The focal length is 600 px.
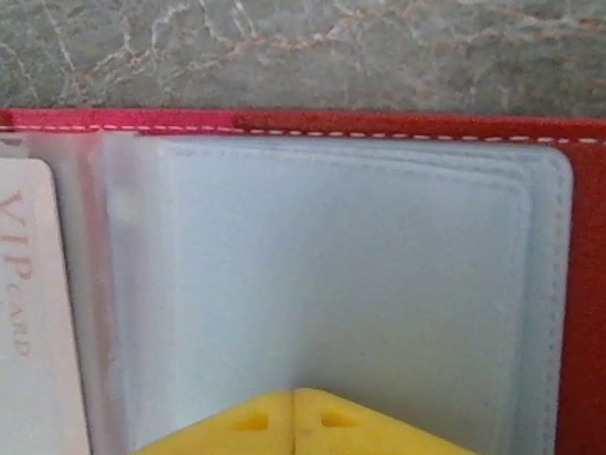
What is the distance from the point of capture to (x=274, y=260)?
9.1cm

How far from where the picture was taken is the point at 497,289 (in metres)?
0.08

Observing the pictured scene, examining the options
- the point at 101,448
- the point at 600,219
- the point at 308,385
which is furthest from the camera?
the point at 101,448

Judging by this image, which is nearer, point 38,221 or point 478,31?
point 478,31

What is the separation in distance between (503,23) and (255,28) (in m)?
0.04

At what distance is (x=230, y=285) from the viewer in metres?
0.10

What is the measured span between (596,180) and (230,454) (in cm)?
5.5

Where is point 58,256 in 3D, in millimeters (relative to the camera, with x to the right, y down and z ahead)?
(-43, 5, 105)

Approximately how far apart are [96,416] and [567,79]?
99mm

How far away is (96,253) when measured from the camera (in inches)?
4.05

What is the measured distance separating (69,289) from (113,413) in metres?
0.03

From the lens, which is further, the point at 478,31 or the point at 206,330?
the point at 206,330

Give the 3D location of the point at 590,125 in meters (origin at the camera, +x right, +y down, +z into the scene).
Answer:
(0.035, -0.012, 0.072)

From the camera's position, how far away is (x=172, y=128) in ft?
0.31

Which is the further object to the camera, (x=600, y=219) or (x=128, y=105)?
(x=128, y=105)

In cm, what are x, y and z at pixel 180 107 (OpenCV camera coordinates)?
(-2.0, -1.9, 9.4)

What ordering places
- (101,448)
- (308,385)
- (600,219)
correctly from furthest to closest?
(101,448)
(308,385)
(600,219)

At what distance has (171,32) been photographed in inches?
3.57

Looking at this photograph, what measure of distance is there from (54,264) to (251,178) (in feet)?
0.14

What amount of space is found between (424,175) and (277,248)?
0.03 m

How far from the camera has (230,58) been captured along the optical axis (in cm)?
8.8

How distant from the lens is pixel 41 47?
10.0 centimetres

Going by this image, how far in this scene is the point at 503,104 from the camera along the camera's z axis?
7.6 centimetres
